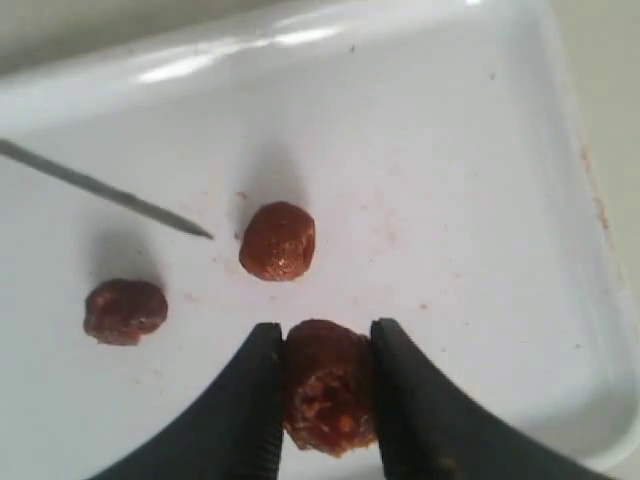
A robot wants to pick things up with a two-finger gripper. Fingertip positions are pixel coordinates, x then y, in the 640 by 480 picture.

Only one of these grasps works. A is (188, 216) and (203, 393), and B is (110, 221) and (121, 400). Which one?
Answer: B

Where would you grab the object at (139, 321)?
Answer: [[105, 249], [161, 365]]

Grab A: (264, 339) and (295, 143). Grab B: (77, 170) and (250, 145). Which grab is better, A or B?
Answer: A

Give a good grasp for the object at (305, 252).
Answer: [[243, 183], [314, 300]]

